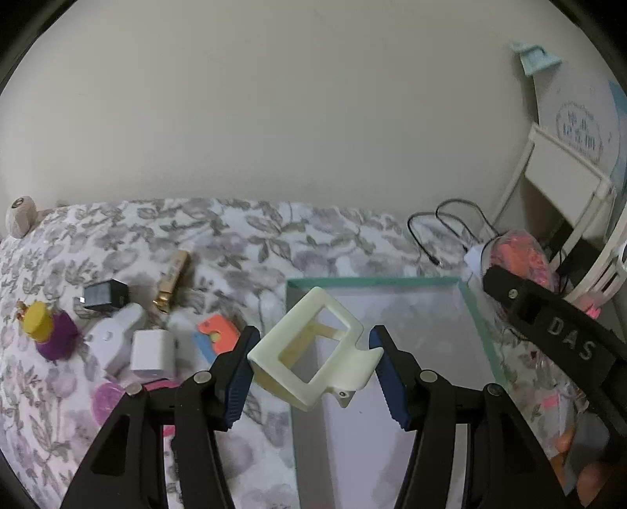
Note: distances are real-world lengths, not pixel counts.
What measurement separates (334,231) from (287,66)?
26.4 cm

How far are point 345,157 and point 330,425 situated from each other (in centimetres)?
37.5

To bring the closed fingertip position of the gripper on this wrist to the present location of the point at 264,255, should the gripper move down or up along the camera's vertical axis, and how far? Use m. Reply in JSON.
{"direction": "up", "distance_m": 0.051}

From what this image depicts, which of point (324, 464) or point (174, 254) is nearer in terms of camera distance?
point (324, 464)

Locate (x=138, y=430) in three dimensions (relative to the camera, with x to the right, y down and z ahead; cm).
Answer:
(-5.0, 4.7, 4.3)

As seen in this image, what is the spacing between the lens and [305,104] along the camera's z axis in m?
0.30

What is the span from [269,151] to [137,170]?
0.27 meters

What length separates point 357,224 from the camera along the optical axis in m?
0.37

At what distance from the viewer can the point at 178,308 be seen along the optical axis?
23.1cm

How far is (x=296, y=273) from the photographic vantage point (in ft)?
0.93

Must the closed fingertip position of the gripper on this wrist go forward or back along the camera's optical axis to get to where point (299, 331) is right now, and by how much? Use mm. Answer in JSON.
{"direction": "back", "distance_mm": 30}

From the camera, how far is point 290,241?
320 millimetres

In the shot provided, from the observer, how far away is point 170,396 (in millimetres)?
66

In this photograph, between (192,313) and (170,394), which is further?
(192,313)

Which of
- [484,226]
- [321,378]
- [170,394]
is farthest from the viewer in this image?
[484,226]

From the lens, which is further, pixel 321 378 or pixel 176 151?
pixel 176 151

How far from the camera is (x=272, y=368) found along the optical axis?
8.7 cm

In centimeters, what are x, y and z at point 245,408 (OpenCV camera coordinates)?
(-5.8, 12.1, 17.8)

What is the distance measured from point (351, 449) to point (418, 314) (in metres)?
0.17

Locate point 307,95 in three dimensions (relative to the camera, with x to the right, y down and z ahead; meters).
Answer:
(-0.007, -0.260, 0.292)

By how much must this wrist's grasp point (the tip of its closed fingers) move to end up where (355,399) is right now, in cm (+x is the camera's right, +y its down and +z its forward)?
(3.9, 8.3, 6.2)

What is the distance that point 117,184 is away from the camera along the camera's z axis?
36.0cm

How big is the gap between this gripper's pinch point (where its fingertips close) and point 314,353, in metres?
0.10

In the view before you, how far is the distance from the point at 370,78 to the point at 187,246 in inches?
14.21

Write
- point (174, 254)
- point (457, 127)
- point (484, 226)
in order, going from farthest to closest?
point (484, 226) → point (457, 127) → point (174, 254)

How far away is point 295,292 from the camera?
9.79 inches

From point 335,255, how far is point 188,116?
0.33 meters
